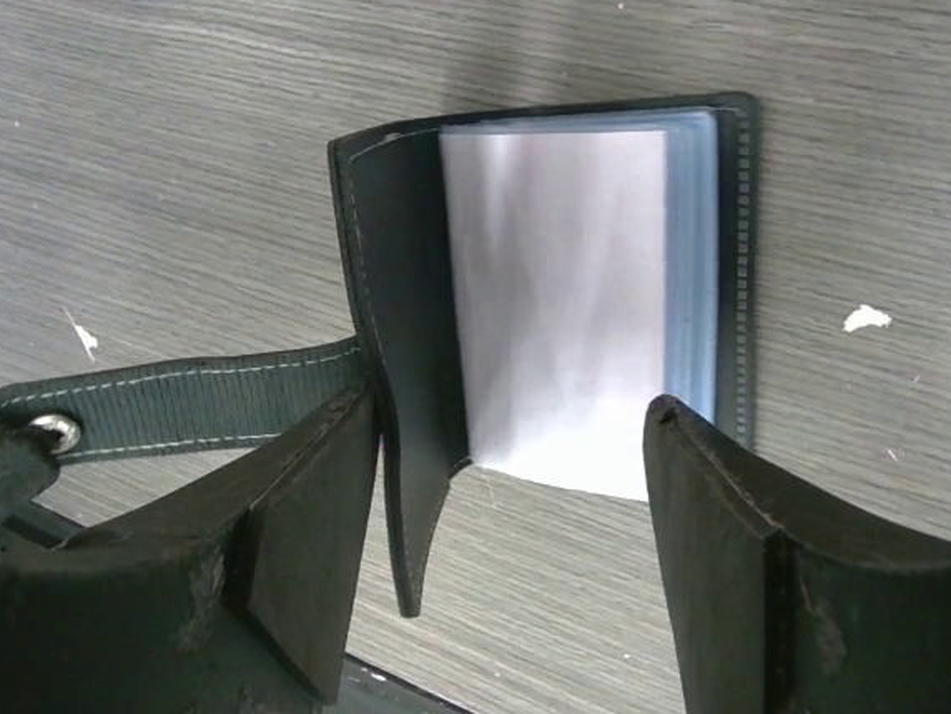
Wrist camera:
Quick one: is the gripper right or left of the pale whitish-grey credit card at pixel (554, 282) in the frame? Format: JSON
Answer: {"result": "left"}
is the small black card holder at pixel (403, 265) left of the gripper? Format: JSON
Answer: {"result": true}
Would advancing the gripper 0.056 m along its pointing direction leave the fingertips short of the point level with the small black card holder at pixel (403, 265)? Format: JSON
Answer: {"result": false}
